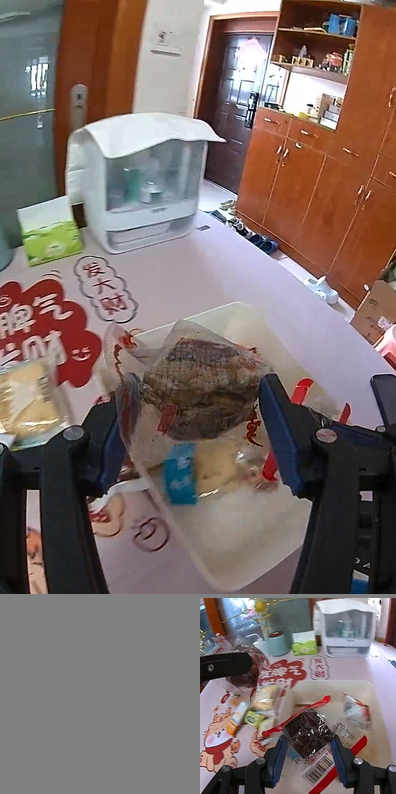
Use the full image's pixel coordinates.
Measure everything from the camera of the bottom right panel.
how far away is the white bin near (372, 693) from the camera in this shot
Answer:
0.288 m
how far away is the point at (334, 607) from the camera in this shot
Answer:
0.401 m
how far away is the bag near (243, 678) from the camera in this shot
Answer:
0.113 m
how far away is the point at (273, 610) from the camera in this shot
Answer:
0.593 m
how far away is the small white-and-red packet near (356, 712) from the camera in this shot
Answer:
0.280 m
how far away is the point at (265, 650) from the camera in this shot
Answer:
0.688 m
